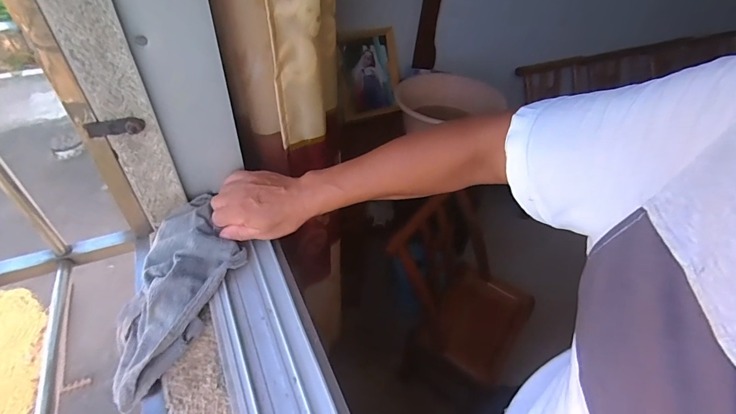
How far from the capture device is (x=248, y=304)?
0.438 metres

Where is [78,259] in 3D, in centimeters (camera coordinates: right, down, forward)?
(-42.4, 7.8, 53.0)

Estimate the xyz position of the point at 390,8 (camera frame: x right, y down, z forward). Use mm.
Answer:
(72, -640, 1219)

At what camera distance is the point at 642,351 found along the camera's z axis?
214 mm

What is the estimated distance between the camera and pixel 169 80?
41.3 centimetres

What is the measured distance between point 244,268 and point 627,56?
2.271 metres

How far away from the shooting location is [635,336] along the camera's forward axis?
22.0 cm

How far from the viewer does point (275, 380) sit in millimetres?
378

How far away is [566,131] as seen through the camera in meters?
0.304

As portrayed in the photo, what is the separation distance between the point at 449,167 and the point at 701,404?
0.896ft

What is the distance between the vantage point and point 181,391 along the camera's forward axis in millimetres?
387

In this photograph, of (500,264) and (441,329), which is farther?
(500,264)

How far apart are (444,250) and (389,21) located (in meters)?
0.803

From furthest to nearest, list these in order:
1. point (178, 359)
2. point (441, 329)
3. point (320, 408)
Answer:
point (441, 329), point (178, 359), point (320, 408)

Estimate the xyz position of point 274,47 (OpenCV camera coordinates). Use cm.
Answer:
(-12.1, -20.5, 48.0)

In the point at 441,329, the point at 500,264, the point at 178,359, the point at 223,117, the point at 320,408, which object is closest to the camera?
the point at 320,408

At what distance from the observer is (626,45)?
2336mm

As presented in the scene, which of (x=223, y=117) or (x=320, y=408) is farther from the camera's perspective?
(x=223, y=117)

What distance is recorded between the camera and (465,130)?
394 millimetres

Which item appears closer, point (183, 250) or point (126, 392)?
point (126, 392)

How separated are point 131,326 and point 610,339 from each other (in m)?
0.491

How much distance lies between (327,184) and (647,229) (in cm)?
30.7

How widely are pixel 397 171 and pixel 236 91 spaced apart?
1.013 ft
